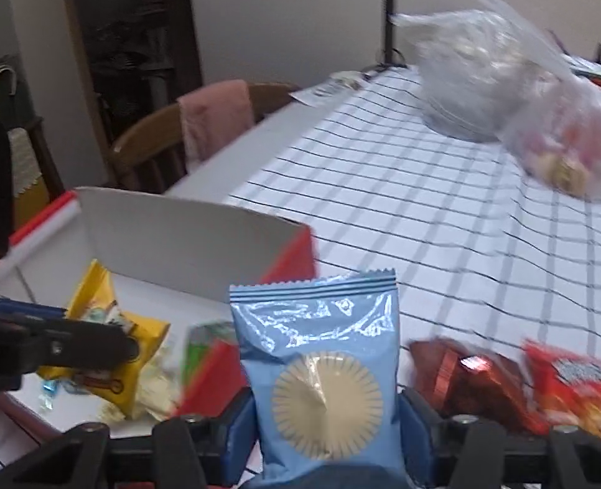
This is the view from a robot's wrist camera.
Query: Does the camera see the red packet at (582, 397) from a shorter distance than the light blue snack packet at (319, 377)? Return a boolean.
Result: False
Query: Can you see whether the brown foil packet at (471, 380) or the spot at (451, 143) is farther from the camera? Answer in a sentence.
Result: Depth comparison of the brown foil packet at (471, 380) and the spot at (451, 143): the farther is the spot at (451, 143).
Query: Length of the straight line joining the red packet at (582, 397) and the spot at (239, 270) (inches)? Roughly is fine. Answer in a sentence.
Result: The real-world distance between the red packet at (582, 397) and the spot at (239, 270) is approximately 12 in.
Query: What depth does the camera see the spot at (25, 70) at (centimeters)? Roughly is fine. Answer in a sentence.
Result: From the lens, the spot at (25, 70) is about 169 cm away.
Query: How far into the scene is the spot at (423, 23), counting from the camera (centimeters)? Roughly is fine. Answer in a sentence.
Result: In this image, the depth of the spot at (423, 23) is roughly 70 cm.
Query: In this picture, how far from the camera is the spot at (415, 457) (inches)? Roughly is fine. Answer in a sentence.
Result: The spot at (415, 457) is at a depth of 4 in.
